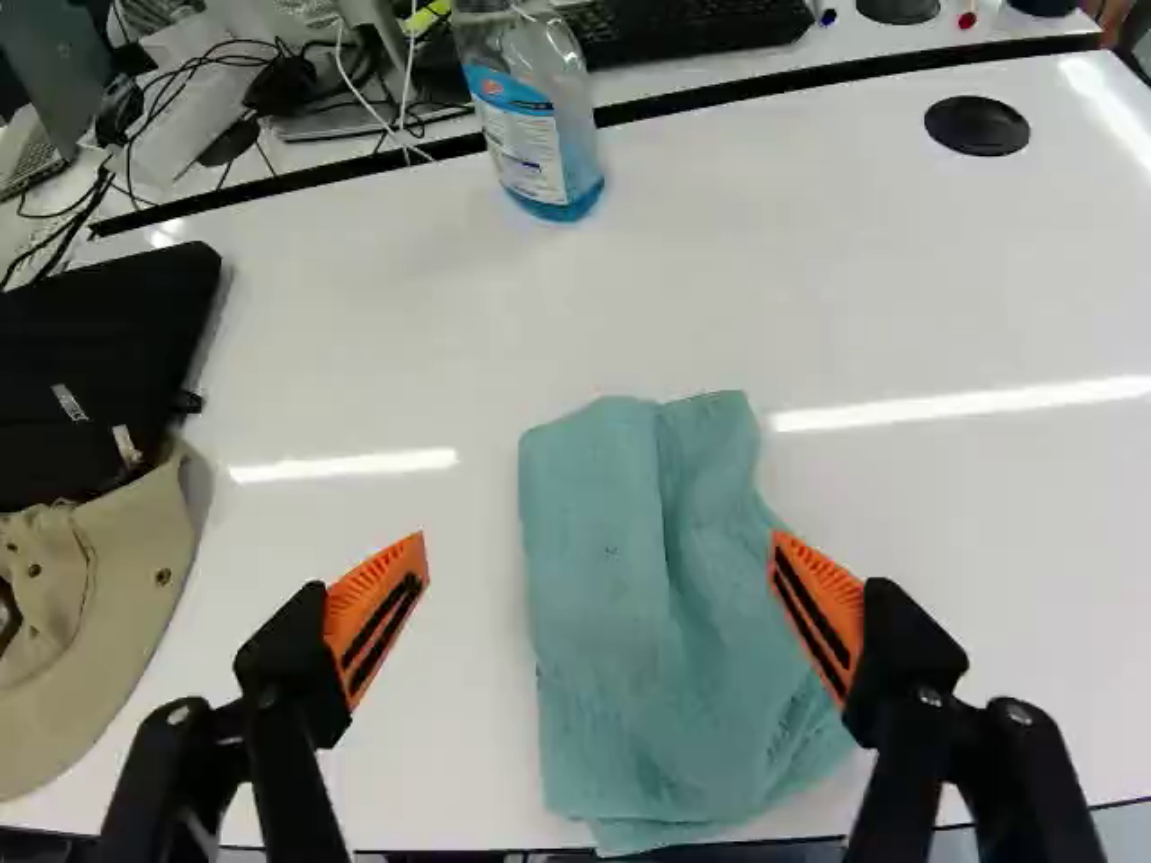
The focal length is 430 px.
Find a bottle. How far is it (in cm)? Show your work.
Position in the image: (535, 135)
Opposite edges: (480, 118), (588, 89)
Size in pixels = √((588 − 480)² + (118 − 89)²) = 112 px
Actual size ≈ 9.3 cm
Depth = focal length × actual size ÷ size in pixels = 430 × 9.3 ÷ 112 = 35.7 cm
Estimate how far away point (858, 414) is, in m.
0.30
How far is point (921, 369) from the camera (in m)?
0.30
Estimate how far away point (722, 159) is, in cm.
41.4
